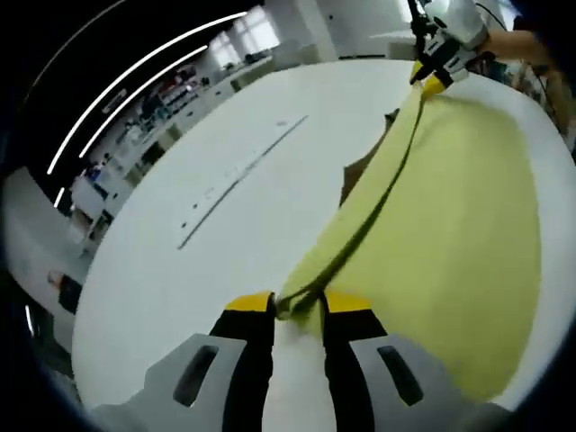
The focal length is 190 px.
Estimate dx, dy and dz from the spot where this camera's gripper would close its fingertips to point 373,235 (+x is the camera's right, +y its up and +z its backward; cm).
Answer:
(5.9, 3.3, -0.6)

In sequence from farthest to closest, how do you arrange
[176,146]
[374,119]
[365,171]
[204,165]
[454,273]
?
[176,146]
[204,165]
[374,119]
[365,171]
[454,273]

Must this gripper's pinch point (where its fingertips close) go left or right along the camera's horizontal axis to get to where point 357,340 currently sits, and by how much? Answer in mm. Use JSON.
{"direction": "right", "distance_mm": 27}

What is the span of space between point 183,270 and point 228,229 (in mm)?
78

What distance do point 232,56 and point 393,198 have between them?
21.159ft

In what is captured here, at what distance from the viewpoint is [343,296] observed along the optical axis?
9.7cm

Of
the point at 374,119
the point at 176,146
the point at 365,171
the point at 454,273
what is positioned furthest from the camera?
the point at 176,146

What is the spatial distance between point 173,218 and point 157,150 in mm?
4758

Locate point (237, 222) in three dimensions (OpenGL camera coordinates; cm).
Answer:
(-6.3, -1.3, -20.0)

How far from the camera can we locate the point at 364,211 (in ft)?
0.463

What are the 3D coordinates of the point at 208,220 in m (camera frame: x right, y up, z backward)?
(-0.110, -0.012, -0.222)

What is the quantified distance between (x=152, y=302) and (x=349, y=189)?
0.902 ft

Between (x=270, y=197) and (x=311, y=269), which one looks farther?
(x=270, y=197)

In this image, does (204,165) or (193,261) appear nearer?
(193,261)

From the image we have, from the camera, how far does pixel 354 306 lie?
0.284 feet

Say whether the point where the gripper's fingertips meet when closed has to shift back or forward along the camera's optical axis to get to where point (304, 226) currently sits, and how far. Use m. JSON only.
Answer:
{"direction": "forward", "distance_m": 0.040}

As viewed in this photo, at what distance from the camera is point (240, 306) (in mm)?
88

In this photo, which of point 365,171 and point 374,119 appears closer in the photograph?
point 365,171

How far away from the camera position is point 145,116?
12.321 feet

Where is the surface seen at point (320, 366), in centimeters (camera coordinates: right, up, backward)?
(1.6, -10.0, -9.2)

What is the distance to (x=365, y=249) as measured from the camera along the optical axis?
127 mm

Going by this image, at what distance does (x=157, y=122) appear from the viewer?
4008mm

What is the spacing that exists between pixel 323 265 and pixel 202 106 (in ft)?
7.283

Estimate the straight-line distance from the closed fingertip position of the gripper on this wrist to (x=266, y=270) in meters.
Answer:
0.035

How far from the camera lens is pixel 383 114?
0.223 metres

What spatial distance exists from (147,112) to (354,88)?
6.250 meters

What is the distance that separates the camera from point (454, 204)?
11.2 centimetres
